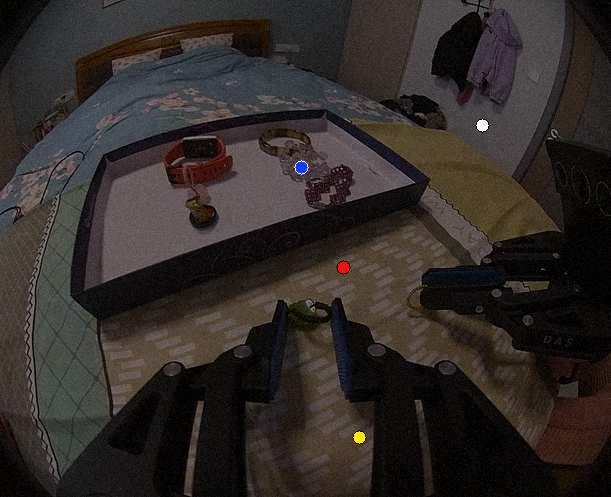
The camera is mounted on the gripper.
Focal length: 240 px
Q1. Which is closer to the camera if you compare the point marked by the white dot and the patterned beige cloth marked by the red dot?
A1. I'd say the patterned beige cloth marked by the red dot.

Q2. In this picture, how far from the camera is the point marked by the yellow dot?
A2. Roughly 8.9 cm from the viewpoint.

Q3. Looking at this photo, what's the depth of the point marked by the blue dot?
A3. I'd estimate 21.9 cm.

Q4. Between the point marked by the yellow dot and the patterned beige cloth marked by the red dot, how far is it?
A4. 10.9 cm or so.

